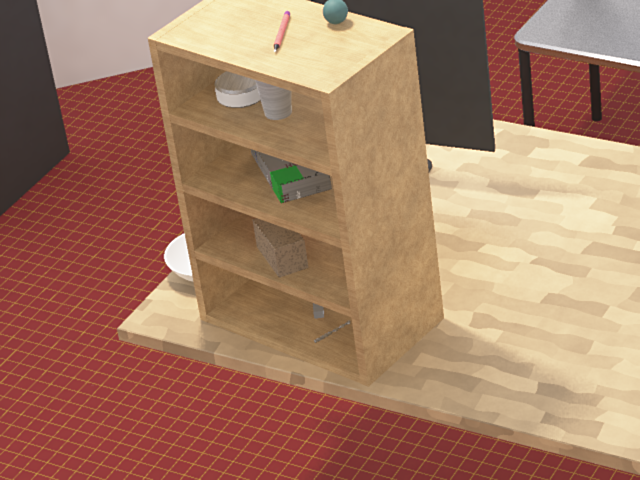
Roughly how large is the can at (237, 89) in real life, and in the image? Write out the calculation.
Actual span ~ 7.3 cm
Opposite edges: (215, 89), (257, 89)
Span in pixels = 257 - 215 = 42 px
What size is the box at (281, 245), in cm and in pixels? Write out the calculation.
Actual span ~ 9.4 cm
Opposite edges: (274, 224), (290, 273)
Span in pixels = sqrt((290 - 274)**2 + (273 - 224)**2) = 52 px
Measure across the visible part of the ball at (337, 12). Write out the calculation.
Actual span ~ 4.2 cm
Opposite edges: (322, 12), (347, 12)
Span in pixels = 347 - 322 = 25 px
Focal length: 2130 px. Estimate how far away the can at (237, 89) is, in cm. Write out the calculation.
Depth = focal length * actual span / span in pixels = 2130 * 7.3 / 42 = 370.2 cm
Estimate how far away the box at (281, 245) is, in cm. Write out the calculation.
Depth = focal length * actual span / span in pixels = 2130 * 9.4 / 52 = 385.0 cm
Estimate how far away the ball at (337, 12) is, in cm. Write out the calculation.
Depth = focal length * actual span / span in pixels = 2130 * 4.2 / 25 = 357.8 cm
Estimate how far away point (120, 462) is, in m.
4.817
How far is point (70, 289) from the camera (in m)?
5.401
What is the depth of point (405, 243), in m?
3.675
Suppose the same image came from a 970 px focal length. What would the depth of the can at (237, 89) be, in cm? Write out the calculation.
Depth = focal length * actual span / span in pixels = 970 * 7.3 / 42 = 168.6 cm
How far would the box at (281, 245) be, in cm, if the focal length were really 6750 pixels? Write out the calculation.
Depth = focal length * actual span / span in pixels = 6750 * 9.4 / 52 = 1220.2 cm
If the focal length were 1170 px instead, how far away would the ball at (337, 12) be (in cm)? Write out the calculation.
Depth = focal length * actual span / span in pixels = 1170 * 4.2 / 25 = 196.6 cm
